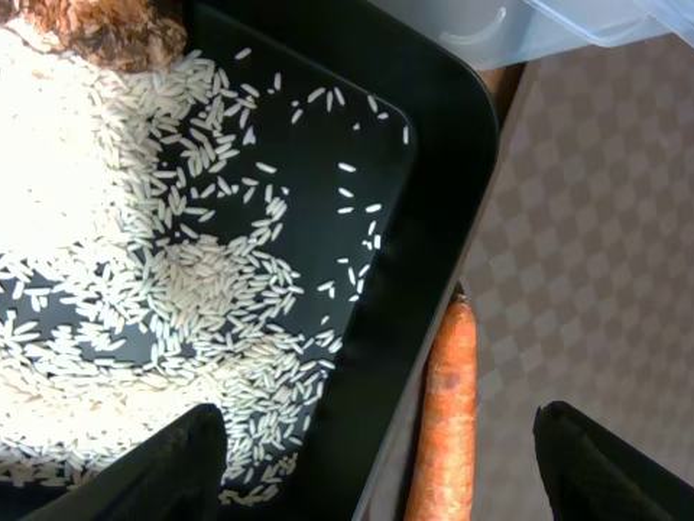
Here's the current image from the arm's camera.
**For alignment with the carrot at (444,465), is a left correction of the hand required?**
no

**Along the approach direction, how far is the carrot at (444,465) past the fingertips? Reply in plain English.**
0.062 metres more.

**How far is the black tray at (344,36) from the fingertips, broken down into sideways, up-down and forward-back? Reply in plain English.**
The fingertips need to go 0.011 metres left, 0.071 metres up and 0.089 metres forward.

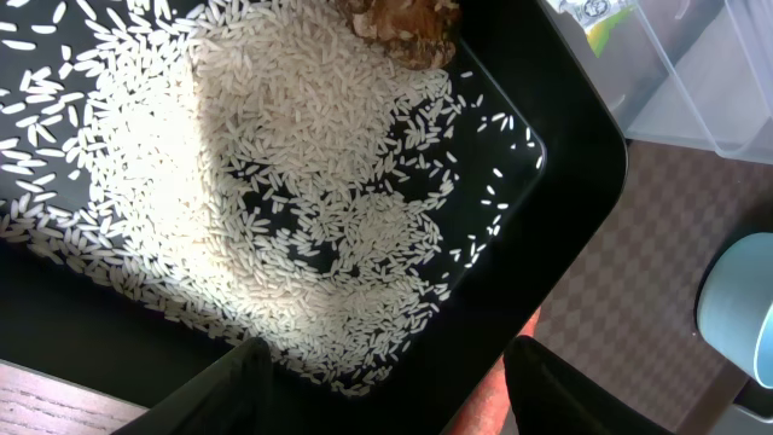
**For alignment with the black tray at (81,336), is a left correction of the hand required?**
yes

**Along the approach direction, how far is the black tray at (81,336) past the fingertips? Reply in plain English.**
0.023 metres more.

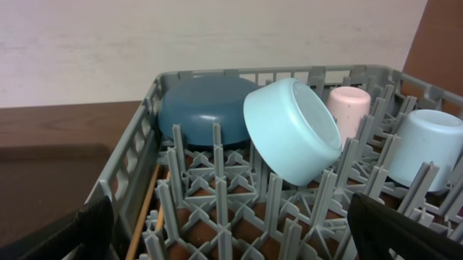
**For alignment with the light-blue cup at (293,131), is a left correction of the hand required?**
no

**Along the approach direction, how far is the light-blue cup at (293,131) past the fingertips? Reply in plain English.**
0.115 metres more.

